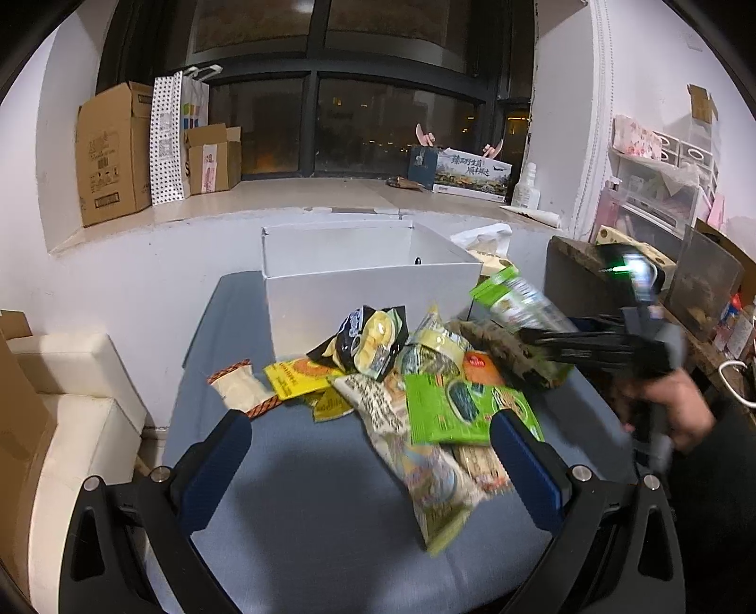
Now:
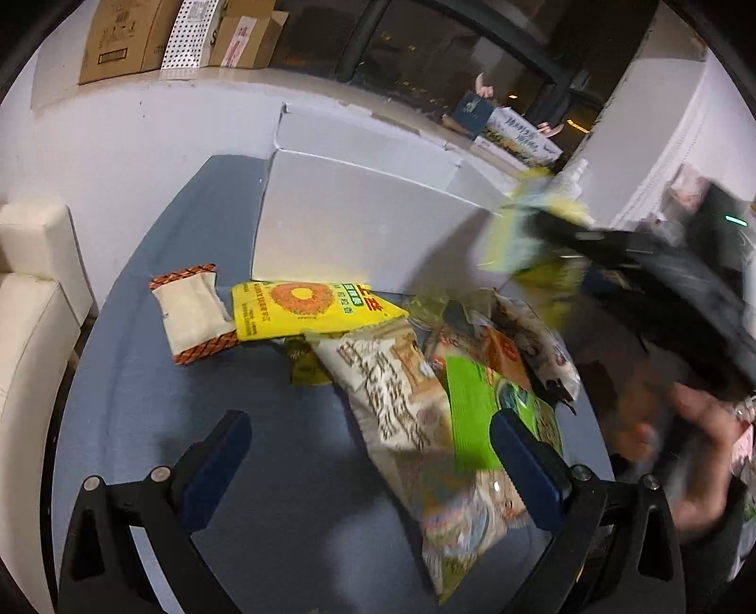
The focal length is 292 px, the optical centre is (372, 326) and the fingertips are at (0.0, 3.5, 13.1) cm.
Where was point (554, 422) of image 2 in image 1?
[522, 403]
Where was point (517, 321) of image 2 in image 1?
[483, 337]
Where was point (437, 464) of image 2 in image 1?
[409, 438]
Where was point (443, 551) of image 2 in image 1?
[422, 502]
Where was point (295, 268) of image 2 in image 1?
[305, 344]
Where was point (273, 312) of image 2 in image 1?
[298, 379]
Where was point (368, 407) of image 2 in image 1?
[365, 411]
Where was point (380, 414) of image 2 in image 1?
[371, 413]
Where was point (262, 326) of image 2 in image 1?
[294, 388]
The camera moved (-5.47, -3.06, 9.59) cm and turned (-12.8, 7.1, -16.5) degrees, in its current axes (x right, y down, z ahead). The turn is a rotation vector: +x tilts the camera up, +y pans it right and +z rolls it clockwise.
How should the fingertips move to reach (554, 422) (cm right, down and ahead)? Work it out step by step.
Match in image 1: (522, 403)
Lens distortion: too large to triangulate
Estimated depth ≈ 20.5 cm
Right of the camera ≈ 15.7 cm
Down from the camera ≈ 8.3 cm
From the fingertips = (right, down, depth) - fingertips = (15.7, 8.3, 20.5) - (0.0, 3.5, 13.1) = (15.7, 4.8, 7.4) cm
Would closing now pinch that exact spot? no
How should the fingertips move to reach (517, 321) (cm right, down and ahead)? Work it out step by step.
Match in image 1: (483, 337)
Lens distortion: too large to triangulate
Estimated depth ≈ 29.4 cm
Right of the camera ≈ 16.0 cm
Down from the camera ≈ -0.5 cm
From the fingertips = (right, down, depth) - fingertips = (16.0, -0.5, 29.4) - (0.0, 3.5, 13.1) = (16.0, -4.0, 16.3) cm
Would closing now pinch that exact spot? no
